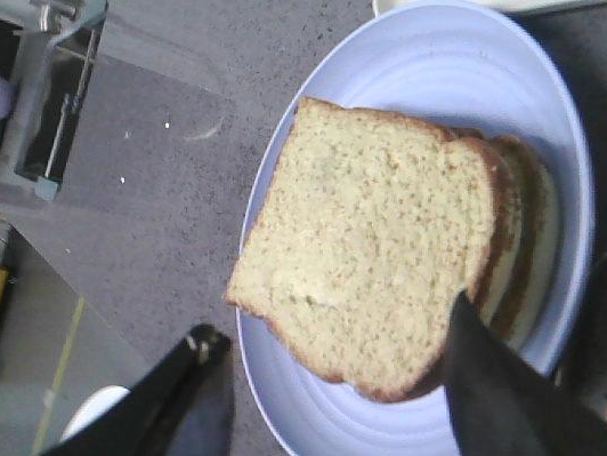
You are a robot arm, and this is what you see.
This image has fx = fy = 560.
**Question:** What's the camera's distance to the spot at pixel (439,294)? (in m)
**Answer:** That's 0.195 meters.

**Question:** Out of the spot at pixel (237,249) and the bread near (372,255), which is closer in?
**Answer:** Going with the bread near (372,255).

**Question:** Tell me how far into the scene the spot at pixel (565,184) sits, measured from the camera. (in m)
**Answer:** About 0.216 meters from the camera.

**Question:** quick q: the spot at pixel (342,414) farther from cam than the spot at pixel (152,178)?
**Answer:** No.

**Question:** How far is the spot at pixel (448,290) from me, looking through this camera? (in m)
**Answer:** Depth: 0.192 meters.

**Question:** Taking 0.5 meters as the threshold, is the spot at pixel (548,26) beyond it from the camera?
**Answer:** No.

